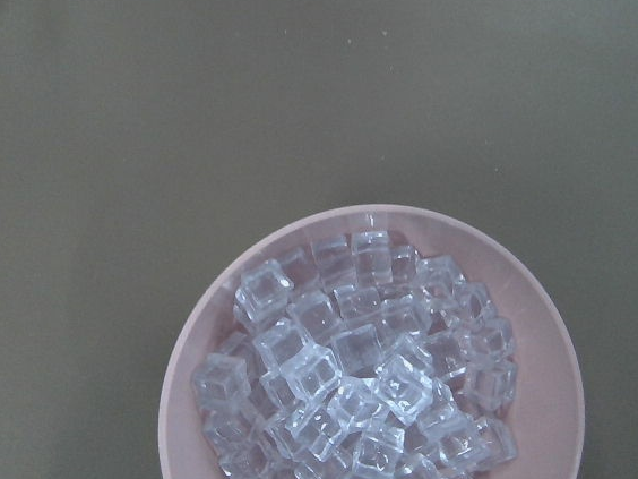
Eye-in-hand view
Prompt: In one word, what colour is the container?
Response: Pink

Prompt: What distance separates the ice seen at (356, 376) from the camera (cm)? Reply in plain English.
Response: Roughly 27.3 centimetres.

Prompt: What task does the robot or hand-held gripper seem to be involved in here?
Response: Handling clear, ice-like cubes

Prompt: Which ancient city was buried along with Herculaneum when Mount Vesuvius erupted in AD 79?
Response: Pompeii

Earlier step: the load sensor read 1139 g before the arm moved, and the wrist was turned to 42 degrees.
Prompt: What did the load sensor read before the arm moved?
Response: The load sensor read 1139 g before the arm moved.

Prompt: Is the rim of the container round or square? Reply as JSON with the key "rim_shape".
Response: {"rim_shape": "round"}

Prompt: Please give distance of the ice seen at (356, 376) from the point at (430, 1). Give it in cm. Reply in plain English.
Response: About 25.4 centimetres apart.

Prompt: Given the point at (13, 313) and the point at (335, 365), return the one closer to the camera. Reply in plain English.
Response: The point at (335, 365) is nearer.

